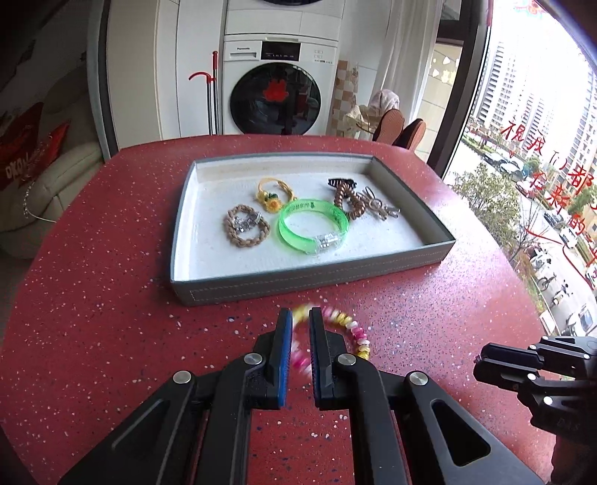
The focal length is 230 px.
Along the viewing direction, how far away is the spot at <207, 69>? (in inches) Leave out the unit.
32.1
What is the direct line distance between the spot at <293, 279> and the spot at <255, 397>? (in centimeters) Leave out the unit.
12.3
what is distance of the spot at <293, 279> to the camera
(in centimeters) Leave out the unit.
18.3
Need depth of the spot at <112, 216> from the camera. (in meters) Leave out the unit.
0.244
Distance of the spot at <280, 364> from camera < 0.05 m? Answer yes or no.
No.
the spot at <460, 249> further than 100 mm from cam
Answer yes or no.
Yes.
